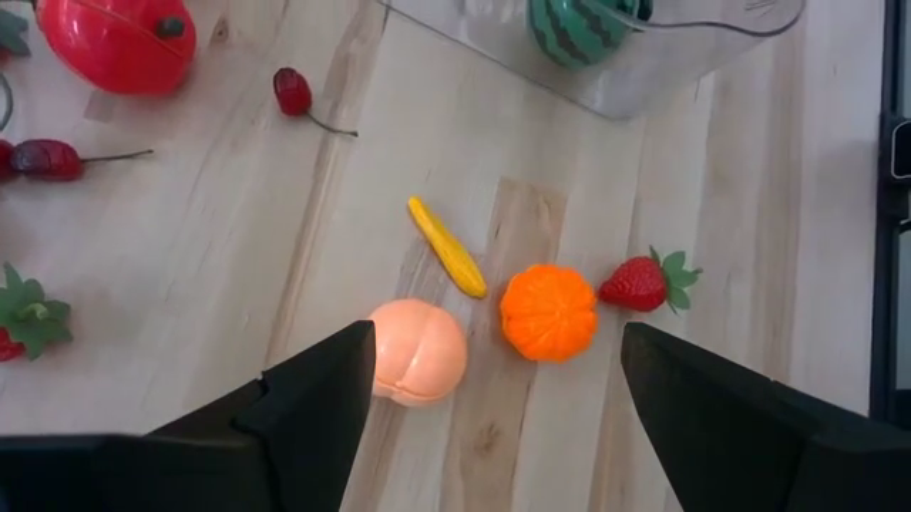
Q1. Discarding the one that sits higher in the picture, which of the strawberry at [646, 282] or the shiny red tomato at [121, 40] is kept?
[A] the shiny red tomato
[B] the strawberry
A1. [B] the strawberry

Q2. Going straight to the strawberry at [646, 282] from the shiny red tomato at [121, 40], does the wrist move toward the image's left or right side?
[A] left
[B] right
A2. [B] right

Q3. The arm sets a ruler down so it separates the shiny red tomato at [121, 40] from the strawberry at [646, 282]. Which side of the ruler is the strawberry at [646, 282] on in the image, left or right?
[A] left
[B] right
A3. [B] right

